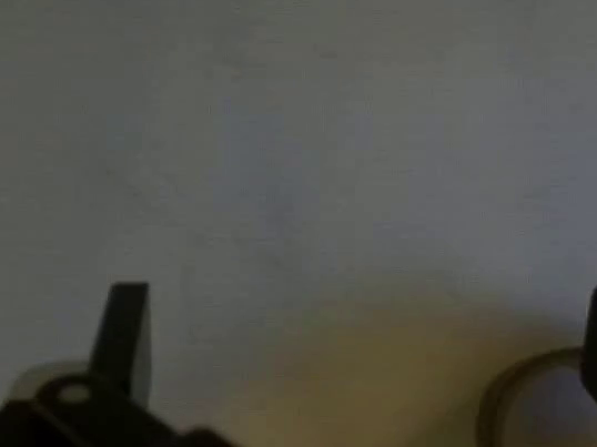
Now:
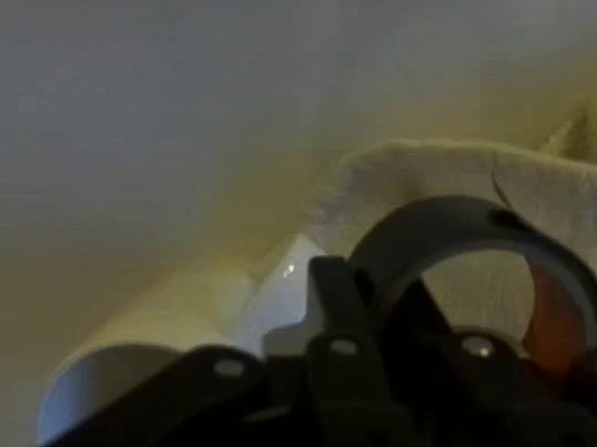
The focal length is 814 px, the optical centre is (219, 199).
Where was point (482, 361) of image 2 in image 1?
on the gripper
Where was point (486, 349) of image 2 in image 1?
on the gripper
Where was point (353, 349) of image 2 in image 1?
on the gripper
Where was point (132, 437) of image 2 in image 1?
on the gripper
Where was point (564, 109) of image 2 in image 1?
out of view
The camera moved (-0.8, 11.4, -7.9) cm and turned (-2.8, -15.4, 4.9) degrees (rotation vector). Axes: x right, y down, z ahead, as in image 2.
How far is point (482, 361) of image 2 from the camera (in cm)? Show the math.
Same point in image 1: it moves with the camera, so can't triangulate
Depth by eye ~ 12.4 cm
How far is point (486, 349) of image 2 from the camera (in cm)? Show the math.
Same point in image 1: it moves with the camera, so can't triangulate
Depth by eye ~ 12.7 cm
